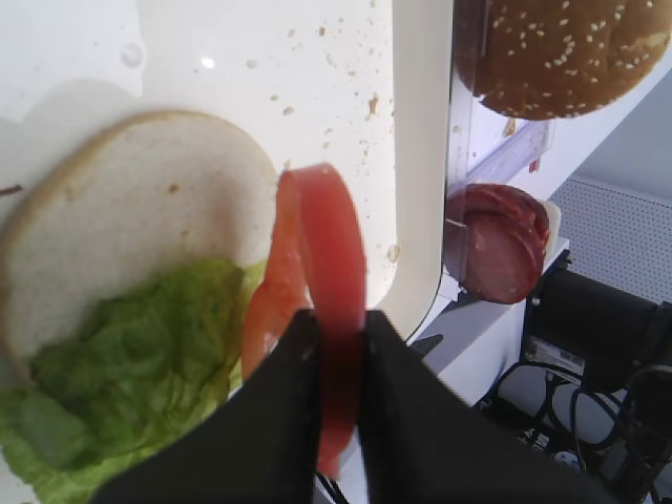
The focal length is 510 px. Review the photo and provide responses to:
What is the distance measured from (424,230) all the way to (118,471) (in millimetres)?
178

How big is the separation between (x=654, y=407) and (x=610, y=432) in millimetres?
70

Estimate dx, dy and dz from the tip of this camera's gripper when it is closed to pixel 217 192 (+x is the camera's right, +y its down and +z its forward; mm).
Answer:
(-38, -39, 37)

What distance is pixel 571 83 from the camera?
8.20 inches

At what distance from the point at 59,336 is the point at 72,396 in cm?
1.5

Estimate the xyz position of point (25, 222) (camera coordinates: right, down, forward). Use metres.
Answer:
(-0.073, -0.001, 0.121)

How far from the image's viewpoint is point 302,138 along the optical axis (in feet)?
0.65

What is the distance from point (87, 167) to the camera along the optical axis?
5.00 inches

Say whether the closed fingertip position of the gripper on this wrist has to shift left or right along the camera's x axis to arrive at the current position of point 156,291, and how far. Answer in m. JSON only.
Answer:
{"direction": "left", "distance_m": 0.051}

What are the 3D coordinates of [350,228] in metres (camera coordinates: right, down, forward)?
(0.003, 0.000, 0.106)

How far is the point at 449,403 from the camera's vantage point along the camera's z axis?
77mm

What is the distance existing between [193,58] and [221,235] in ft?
0.18

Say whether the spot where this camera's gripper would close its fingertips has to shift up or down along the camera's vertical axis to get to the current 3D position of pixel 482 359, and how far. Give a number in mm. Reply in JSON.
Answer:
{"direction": "down", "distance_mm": 92}

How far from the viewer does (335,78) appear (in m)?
0.20

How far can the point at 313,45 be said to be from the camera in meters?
0.18

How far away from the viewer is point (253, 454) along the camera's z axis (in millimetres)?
63

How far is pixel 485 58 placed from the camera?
0.726ft

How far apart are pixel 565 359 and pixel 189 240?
0.41 metres

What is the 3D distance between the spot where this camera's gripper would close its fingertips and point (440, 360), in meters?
0.37

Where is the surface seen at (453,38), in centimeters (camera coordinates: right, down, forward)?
(4.7, -7.7, 21.2)

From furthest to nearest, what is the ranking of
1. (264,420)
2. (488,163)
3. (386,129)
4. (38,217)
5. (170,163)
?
1. (488,163)
2. (386,129)
3. (170,163)
4. (38,217)
5. (264,420)

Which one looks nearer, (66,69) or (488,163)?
(66,69)

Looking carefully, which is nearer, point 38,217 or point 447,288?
point 38,217

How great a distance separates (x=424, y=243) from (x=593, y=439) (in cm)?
35.3

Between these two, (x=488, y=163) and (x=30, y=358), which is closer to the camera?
(x=30, y=358)

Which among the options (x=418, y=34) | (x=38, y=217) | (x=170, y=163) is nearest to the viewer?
(x=38, y=217)

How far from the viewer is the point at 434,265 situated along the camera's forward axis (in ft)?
0.92
